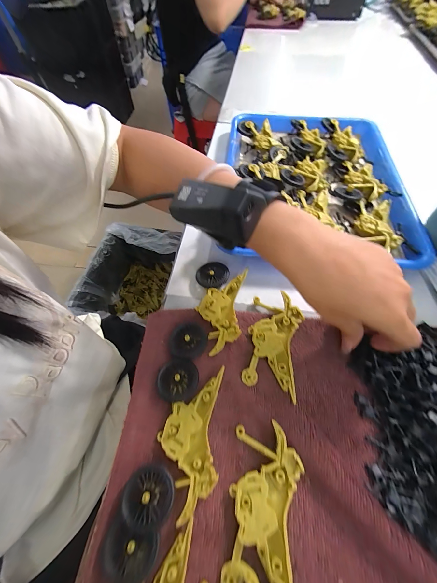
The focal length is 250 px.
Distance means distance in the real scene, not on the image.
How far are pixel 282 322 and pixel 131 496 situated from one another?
0.19m

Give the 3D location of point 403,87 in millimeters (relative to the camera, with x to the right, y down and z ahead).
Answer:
(557, -615, 741)

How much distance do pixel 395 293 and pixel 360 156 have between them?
1.094 ft

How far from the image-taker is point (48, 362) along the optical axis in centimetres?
23.0

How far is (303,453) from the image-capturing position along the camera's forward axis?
192 mm

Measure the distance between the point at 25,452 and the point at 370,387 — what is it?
12.78 inches

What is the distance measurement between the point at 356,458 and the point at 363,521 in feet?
0.12

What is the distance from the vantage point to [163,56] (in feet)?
3.64

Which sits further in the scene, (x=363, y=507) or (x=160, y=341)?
(x=160, y=341)

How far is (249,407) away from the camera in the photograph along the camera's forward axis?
0.698 feet

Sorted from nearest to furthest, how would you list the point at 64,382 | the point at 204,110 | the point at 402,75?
the point at 64,382
the point at 402,75
the point at 204,110

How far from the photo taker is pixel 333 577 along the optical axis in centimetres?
16.3

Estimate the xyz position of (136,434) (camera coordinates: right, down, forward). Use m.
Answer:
(-0.068, 0.120, 0.206)

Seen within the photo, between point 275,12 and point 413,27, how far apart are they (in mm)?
425

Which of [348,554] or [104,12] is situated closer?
[348,554]

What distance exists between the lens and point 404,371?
21.1 centimetres

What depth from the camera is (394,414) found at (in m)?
0.20

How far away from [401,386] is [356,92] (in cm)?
96.9

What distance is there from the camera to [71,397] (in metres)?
0.26

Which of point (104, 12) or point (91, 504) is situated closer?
point (91, 504)

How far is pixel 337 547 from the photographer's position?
0.561 ft

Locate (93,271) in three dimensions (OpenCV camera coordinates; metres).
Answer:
(-0.436, -0.069, 0.856)

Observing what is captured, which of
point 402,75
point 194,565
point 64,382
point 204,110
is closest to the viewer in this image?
point 194,565
